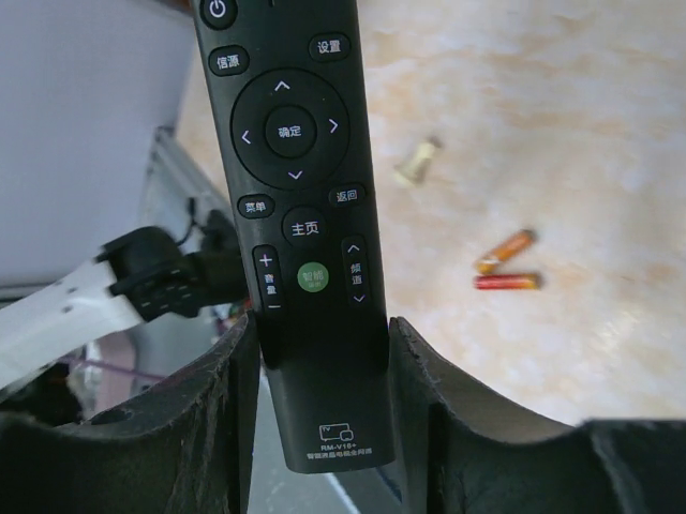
measured depth of the spot at (157, 56) (m) = 0.64
greater camera distance (the spot at (332, 383), the remote at (297, 162)) = spot at (332, 383)
depth to the spot at (211, 312) (m) = 0.62
the remote at (297, 162)–the spot at (403, 410) distance (m) = 0.07
the spot at (403, 410)-to-spot at (472, 147) depth gap (m) = 0.21
3D dist the spot at (157, 56) to the spot at (540, 177) (m) = 0.56
the spot at (540, 177) range from camera (m) = 0.30
